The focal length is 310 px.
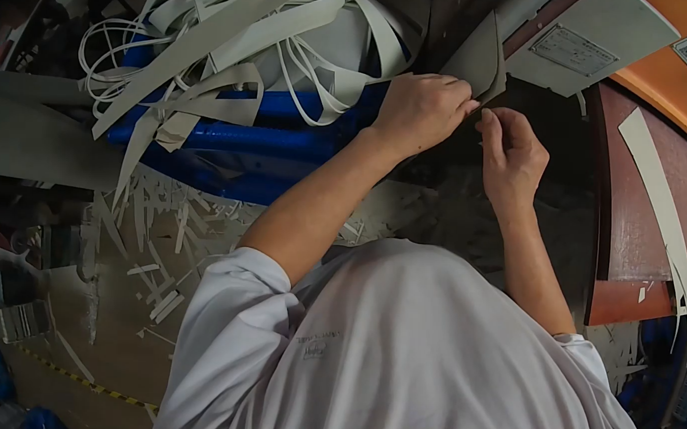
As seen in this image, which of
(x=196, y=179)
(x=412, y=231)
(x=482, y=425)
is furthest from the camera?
(x=412, y=231)

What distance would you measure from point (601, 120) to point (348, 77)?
0.484 m

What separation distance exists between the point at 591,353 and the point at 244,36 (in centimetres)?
56.4

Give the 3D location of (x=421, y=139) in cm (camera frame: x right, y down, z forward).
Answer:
(7.9, -8.0, 30.6)

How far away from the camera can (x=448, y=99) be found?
0.280 meters

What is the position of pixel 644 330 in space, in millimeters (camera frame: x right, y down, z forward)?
(2076, 721, 1232)

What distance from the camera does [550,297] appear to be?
0.302 m

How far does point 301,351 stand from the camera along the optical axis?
20.6cm

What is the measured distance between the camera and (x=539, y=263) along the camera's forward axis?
0.996 ft

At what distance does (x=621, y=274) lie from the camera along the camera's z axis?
383mm

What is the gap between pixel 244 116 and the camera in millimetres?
432

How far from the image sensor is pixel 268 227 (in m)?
0.310

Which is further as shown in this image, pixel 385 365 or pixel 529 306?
pixel 529 306

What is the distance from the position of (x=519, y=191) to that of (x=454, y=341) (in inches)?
7.17

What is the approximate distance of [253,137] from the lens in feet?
1.340

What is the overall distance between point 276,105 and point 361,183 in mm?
228

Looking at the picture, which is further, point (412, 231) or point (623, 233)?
point (412, 231)

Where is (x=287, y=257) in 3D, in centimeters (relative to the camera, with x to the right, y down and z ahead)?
(-5.6, 4.2, 30.3)

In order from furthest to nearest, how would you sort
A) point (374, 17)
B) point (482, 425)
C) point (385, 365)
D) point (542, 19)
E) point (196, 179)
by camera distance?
point (196, 179), point (374, 17), point (542, 19), point (385, 365), point (482, 425)

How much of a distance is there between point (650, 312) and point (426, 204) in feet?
3.442

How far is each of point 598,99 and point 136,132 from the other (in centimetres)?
83.1

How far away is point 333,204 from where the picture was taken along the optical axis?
31.2cm

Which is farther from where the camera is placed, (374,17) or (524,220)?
(374,17)
